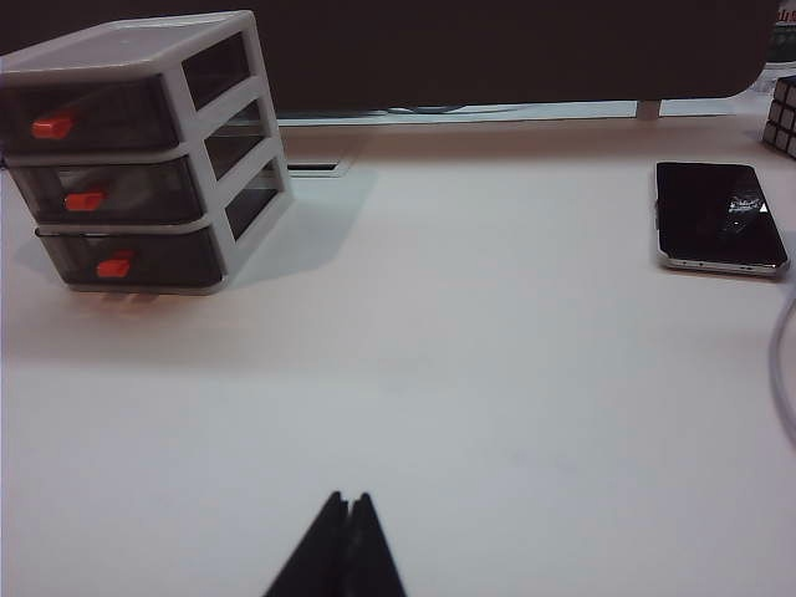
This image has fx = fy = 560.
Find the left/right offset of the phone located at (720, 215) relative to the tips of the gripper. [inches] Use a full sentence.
To be in line with the phone located at (720, 215), the fingertips should slide 9.2 in right.

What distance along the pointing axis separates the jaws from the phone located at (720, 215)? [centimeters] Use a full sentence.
The forward offset of the phone located at (720, 215) from the gripper's fingertips along the gripper's pointing direction is 32.7 cm.

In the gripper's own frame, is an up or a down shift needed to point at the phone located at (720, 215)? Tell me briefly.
Move down.

